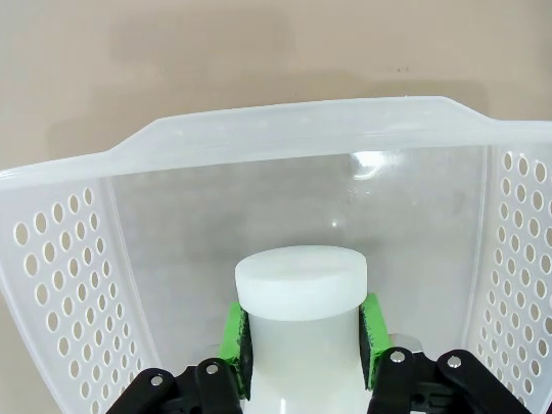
Input: Which object, the spot at pixel (454, 188) or the spot at pixel (201, 394), has more distance to the camera?
Output: I'd go with the spot at pixel (454, 188).
Input: depth from camera for the spot at pixel (518, 196)
A rough figure will do.
Output: It's about 14 centimeters away.
Input: How far away does the spot at pixel (462, 182) sit from the point where this was shot? A rough figure will do.
Output: It's roughly 16 centimeters from the lens.
Input: Please determine how far apart the spot at pixel (204, 210) and the spot at pixel (133, 230) are. A rough figure will do.
Output: My estimate is 4 centimeters.
